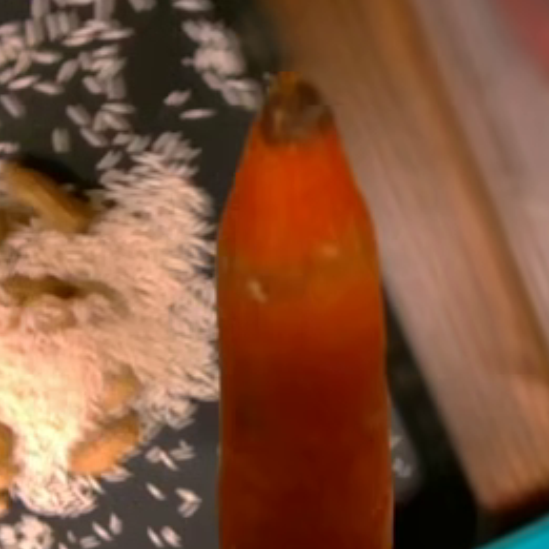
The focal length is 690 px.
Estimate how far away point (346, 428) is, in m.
0.076
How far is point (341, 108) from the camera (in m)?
0.208
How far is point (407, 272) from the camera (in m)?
0.226
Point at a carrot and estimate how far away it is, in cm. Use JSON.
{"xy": [306, 476], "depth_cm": 7.5}
